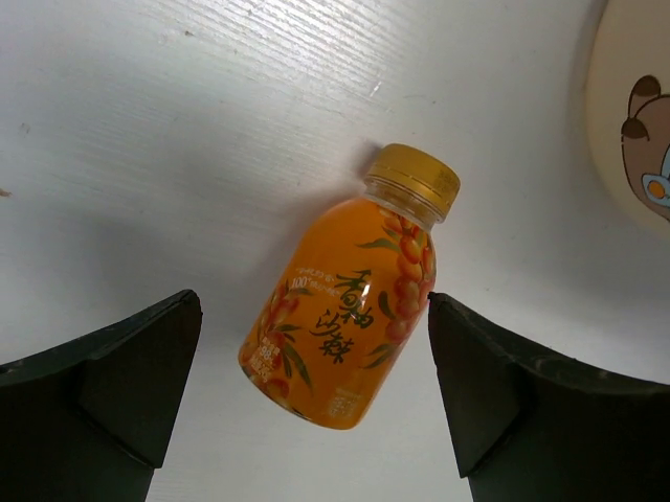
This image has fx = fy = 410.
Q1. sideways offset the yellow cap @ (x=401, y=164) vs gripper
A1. Right 3.6 cm

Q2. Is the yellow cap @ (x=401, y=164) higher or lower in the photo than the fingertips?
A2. Higher

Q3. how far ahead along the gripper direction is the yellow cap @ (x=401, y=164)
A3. About 5.5 cm

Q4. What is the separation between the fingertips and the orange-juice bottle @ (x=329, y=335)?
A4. About 1.6 cm

